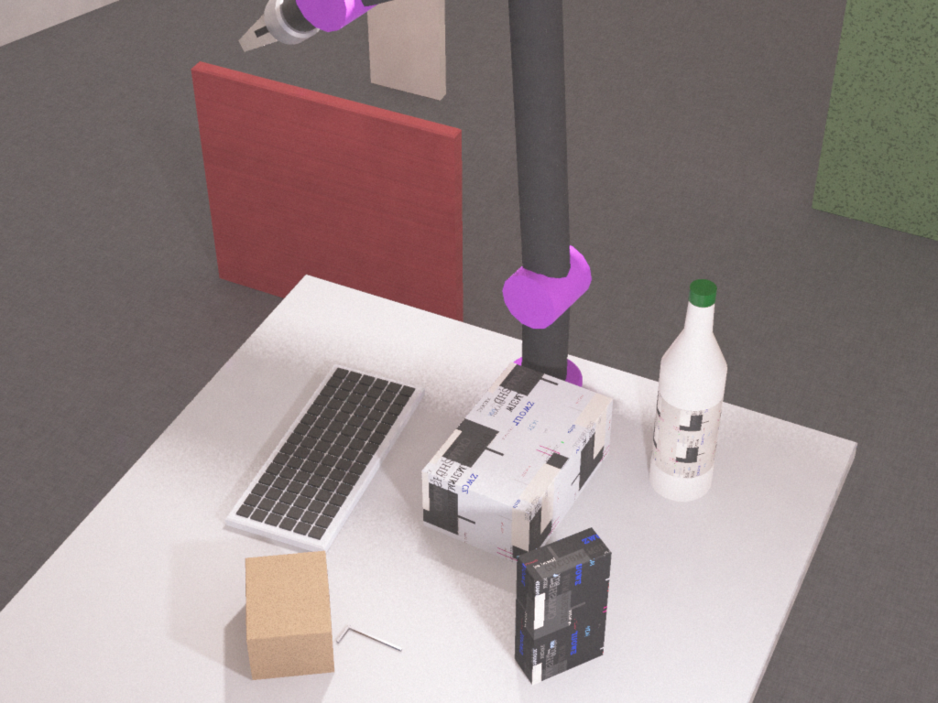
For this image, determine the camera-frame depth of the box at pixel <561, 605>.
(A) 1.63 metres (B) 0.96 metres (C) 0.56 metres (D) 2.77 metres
(A)
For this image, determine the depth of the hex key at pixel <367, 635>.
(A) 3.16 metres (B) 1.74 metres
(B)
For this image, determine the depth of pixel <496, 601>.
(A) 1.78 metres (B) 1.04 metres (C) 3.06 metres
(A)
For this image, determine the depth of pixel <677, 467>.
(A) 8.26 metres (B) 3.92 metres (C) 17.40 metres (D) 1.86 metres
(D)
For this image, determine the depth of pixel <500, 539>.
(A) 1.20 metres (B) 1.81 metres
(B)
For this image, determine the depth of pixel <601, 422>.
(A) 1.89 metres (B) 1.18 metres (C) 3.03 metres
(A)
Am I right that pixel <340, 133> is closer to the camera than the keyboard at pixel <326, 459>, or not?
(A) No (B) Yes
(A)
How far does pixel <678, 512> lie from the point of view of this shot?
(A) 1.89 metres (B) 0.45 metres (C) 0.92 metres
(A)
